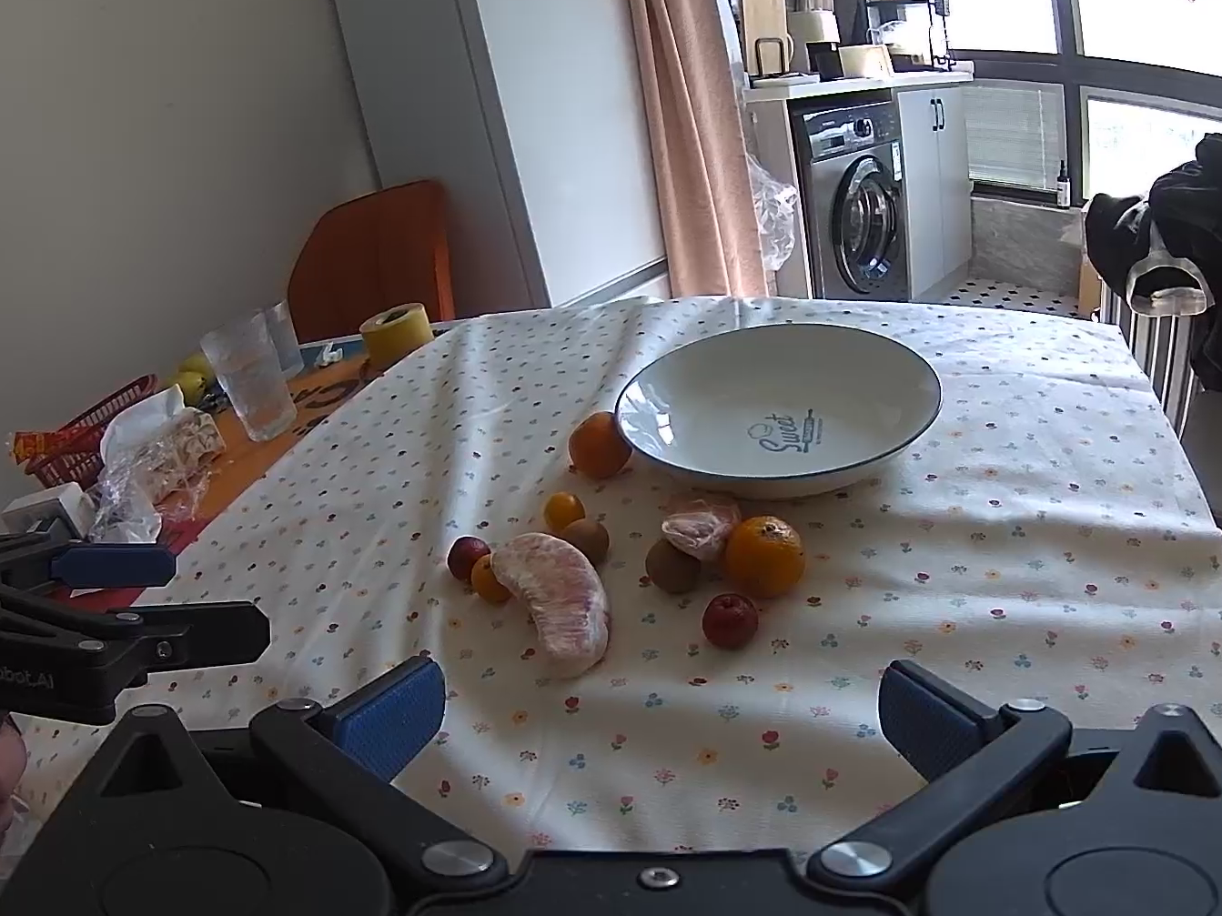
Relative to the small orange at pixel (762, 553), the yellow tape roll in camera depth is farther.
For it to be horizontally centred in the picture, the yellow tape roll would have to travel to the right.
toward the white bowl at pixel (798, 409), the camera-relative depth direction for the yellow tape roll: closer
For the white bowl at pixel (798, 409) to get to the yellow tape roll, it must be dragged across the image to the left.
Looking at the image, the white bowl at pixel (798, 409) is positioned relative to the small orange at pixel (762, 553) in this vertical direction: up.
